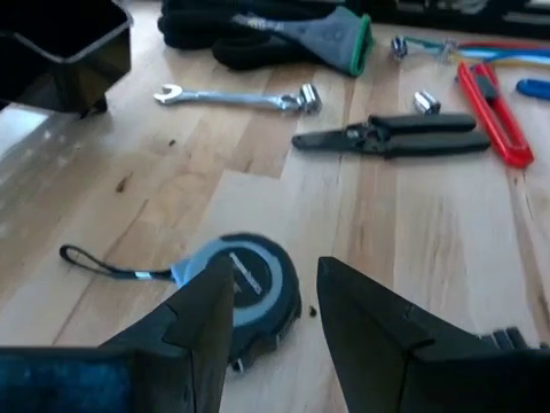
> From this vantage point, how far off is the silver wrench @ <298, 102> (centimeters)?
34.9 cm, roughly.
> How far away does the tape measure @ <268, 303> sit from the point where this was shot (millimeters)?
179 mm or so.
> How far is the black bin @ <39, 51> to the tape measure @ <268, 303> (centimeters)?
Close to 20.7 cm.
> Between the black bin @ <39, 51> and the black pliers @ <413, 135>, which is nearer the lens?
Going with the black bin.
